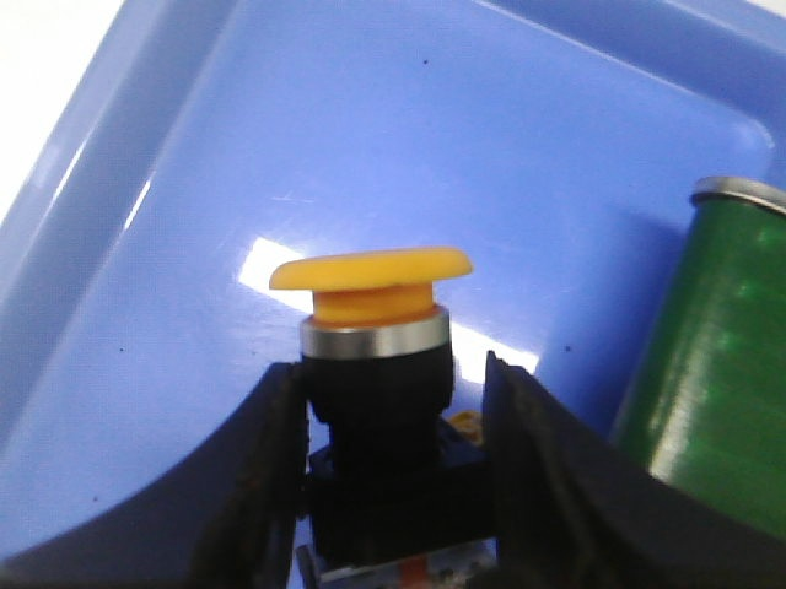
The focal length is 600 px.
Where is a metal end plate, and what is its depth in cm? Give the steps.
Location: (419, 336)
Edges: (302, 341), (448, 329)
Size in pixels = √((448 - 302)² + (341 - 329)²) = 146 px
Real size ≈ 2.9 cm
Depth = focal length × real size / size in pixels = 600 × 2.9 / 146 = 11.9 cm
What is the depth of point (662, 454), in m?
0.16
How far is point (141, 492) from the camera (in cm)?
7.5
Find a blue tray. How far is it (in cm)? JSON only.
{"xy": [238, 138], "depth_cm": 24.1}
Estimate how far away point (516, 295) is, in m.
0.23
